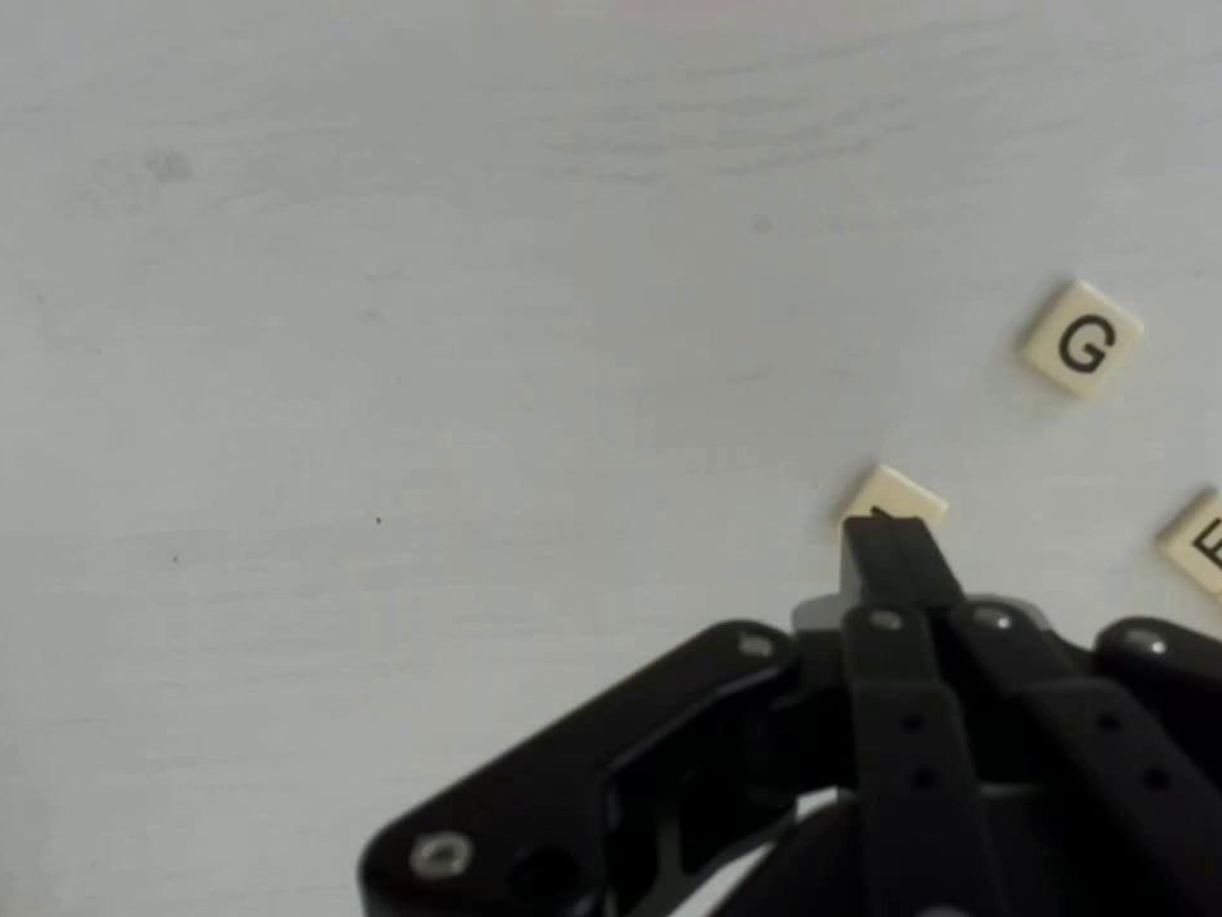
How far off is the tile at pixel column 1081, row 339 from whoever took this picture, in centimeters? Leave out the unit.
19
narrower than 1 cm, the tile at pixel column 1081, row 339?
nope
